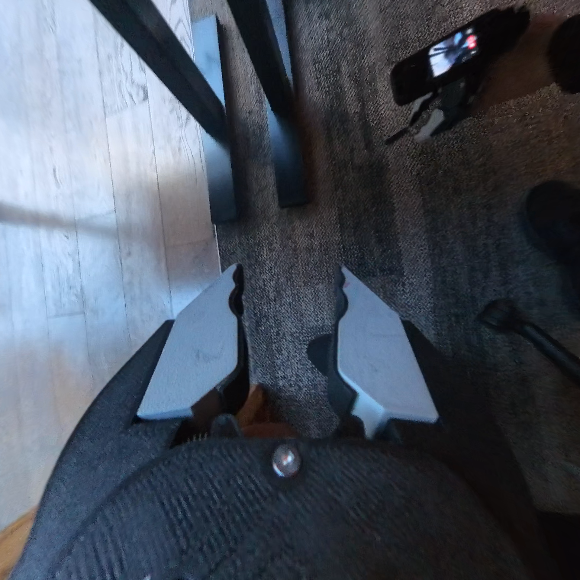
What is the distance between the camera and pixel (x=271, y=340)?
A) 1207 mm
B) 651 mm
B
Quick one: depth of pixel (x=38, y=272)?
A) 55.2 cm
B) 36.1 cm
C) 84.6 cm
C
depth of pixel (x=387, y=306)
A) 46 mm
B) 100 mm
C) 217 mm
B
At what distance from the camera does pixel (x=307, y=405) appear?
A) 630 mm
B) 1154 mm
A
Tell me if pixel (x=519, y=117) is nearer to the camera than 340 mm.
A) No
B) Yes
A
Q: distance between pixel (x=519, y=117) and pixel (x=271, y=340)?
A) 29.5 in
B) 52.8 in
A
